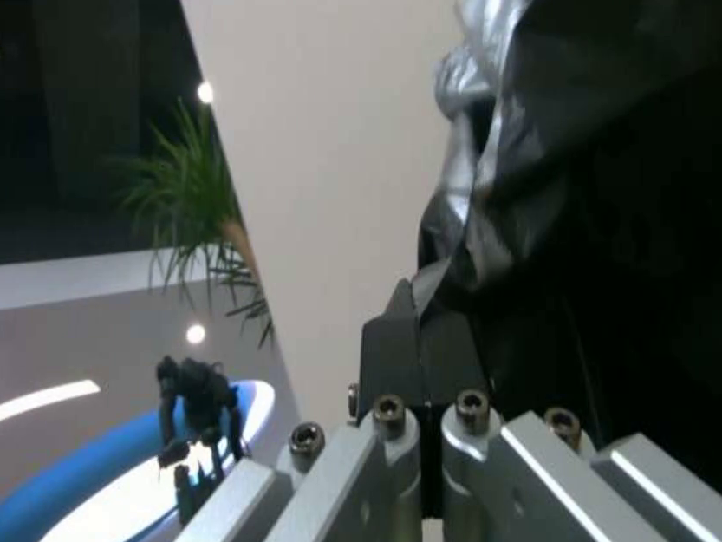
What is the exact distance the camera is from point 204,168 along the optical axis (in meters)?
1.394

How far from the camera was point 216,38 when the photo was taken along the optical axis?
92.9 cm

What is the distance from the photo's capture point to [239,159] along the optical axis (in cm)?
90.6

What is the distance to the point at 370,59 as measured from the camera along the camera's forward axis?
1.560 feet

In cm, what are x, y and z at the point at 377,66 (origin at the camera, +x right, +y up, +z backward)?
(1.9, 17.3, -46.7)

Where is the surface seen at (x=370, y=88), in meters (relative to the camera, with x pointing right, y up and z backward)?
(0.011, 0.159, -0.482)

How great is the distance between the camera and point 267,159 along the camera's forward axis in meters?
0.782

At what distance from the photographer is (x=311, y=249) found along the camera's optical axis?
66.3 cm

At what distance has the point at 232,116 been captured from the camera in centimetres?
90.9

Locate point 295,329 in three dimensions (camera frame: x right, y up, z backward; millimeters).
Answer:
(-111, -75, -716)

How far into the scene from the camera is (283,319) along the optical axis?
0.756 metres

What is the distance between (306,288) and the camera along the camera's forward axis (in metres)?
0.675
